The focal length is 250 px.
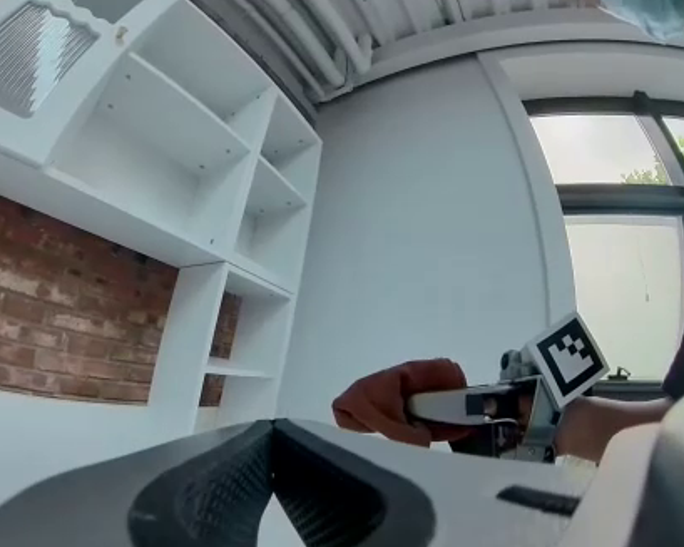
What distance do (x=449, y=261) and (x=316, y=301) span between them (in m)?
0.58

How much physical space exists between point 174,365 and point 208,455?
0.60m

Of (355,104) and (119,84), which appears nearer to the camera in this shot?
(119,84)

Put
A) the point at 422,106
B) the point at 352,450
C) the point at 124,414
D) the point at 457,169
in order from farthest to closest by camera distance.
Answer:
1. the point at 422,106
2. the point at 457,169
3. the point at 124,414
4. the point at 352,450

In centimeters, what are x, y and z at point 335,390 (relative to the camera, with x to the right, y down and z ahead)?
(-1.1, 48.1, 99.3)

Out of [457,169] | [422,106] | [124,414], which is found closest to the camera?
[124,414]

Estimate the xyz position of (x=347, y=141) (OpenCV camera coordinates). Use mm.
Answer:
(57, -778, 1452)

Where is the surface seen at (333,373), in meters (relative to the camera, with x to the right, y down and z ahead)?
(-0.022, 0.418, 1.021)

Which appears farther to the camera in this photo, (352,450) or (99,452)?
(99,452)

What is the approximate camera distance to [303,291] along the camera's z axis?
121.5 centimetres

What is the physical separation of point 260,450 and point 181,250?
55.0 centimetres

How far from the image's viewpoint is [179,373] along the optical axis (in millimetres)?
487

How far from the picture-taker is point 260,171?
28.17 inches

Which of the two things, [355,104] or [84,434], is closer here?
[84,434]

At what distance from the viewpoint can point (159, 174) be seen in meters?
0.60

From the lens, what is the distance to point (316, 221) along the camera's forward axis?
1.33m

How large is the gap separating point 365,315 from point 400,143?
90.6 centimetres

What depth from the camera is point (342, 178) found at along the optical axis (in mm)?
1371

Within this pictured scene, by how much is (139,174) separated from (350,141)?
1190mm

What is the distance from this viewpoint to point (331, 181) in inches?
54.65

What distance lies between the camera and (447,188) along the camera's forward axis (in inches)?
44.28

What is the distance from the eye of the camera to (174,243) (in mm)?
463

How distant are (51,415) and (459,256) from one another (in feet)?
4.53
